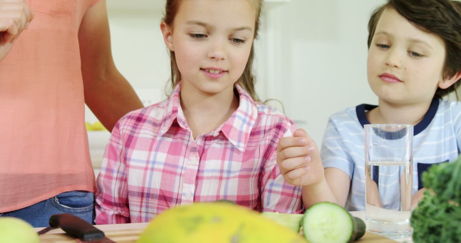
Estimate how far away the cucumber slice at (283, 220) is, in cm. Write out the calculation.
Edge pixels: (261, 214), (300, 223)
Real span ≈ 5.0 cm
Span in the image = √((300 − 261)² + (223 − 214)²) = 40 px
Focal length ≈ 480 px
Distance = focal length × real span / span in the image = 480 × 5.0 / 40 = 60.0 cm
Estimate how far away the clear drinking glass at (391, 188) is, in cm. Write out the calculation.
Edge pixels: (388, 124), (388, 237)
Real span ≈ 16.2 cm
Span in the image = 237 − 124 = 113 px
Distance = focal length × real span / span in the image = 480 × 16.2 / 113 = 68.8 cm
